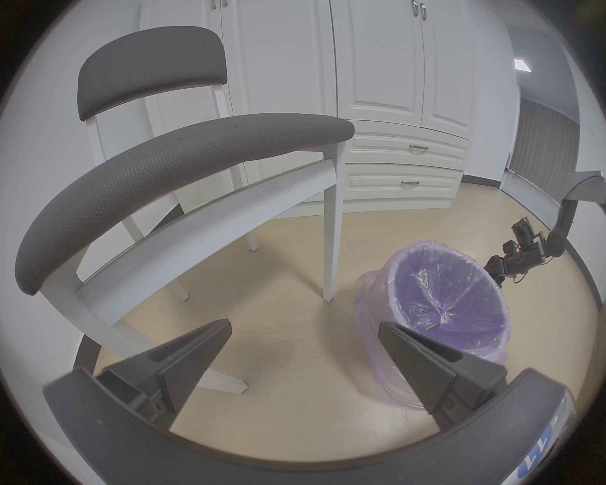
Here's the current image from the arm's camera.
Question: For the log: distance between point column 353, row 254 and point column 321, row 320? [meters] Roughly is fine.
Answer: 0.29 m

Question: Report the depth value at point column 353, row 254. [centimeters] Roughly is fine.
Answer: 61 cm

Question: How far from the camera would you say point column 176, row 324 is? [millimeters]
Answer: 408 mm

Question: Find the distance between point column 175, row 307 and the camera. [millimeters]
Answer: 459 mm

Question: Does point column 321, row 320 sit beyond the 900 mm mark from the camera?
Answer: no

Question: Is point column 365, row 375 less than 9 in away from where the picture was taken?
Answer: no

